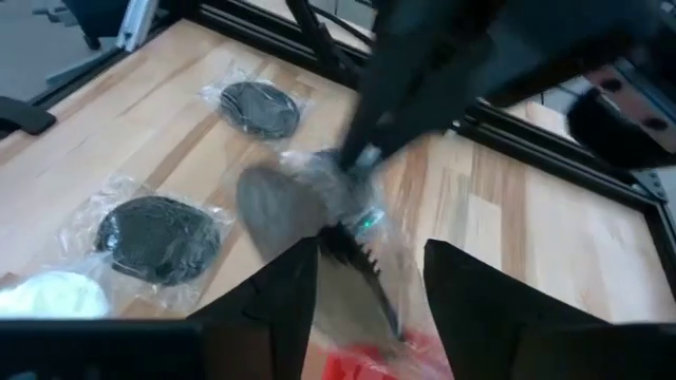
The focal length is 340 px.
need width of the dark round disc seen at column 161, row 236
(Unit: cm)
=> 9.8 cm
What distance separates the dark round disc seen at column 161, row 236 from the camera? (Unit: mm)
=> 287 mm
